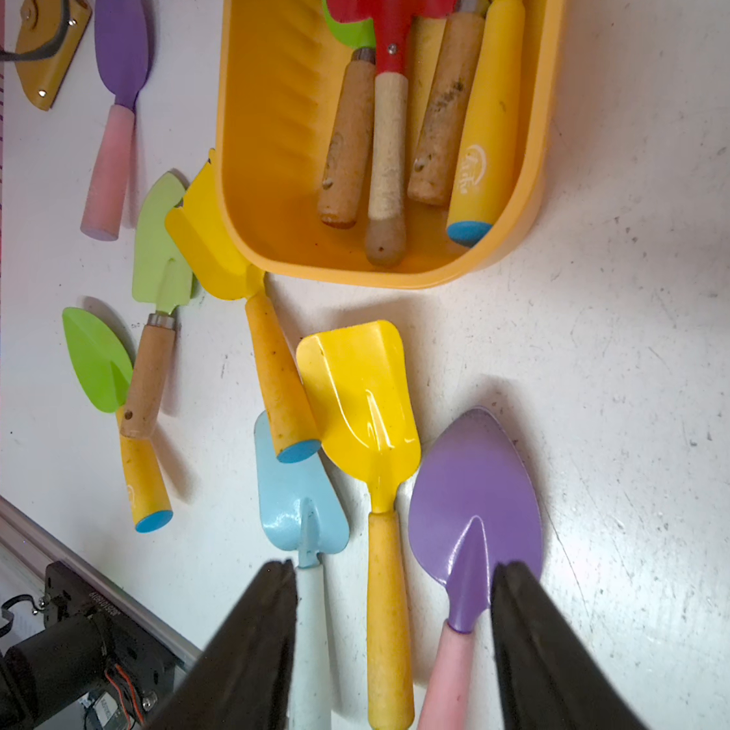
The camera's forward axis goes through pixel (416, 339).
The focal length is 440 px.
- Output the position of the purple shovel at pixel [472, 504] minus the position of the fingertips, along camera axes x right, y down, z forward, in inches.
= (1.4, 1.1, 5.1)
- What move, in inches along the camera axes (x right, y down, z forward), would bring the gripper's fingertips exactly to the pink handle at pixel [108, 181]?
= (-9.2, -6.6, 9.8)
